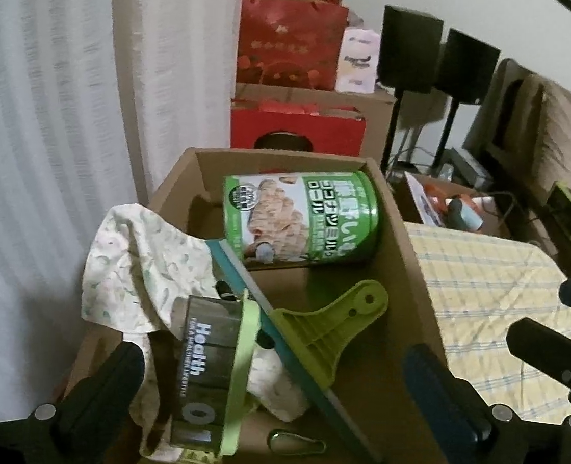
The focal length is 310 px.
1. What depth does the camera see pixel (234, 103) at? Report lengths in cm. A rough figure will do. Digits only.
60
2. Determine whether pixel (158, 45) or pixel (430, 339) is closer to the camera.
pixel (430, 339)
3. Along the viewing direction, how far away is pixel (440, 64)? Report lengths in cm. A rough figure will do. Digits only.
81
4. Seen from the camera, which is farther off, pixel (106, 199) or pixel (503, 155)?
pixel (503, 155)
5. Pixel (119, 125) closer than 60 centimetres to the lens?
Yes.
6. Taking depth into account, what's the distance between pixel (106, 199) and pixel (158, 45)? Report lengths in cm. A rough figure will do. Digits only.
17
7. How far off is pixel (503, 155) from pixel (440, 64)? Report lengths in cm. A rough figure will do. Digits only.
39
